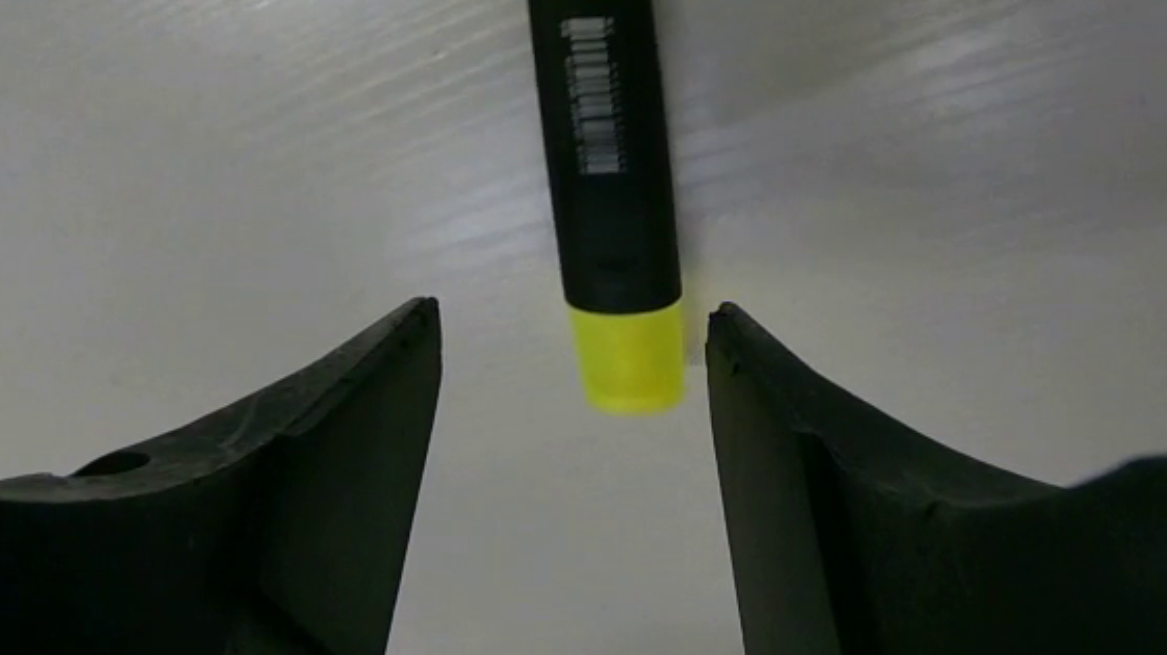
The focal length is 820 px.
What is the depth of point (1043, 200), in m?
0.176
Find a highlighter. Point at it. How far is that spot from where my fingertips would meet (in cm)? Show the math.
Where the fingertips would meet: at (570, 319), depth ≈ 14.9 cm
Highlighter: at (591, 23), depth ≈ 15.2 cm
Ahead = object depth − fingertip depth = 15.2 − 14.9 = 0.3 cm
Right of the fingertips ≈ 0.4 cm
Down from the fingertips ≈ -5.5 cm
Total distance = √(ahead² + right² + down²) = √(0.3² + 0.4² + (-5.5)²) = 5.5 cm
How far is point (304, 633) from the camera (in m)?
0.084
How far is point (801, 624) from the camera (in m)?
0.078
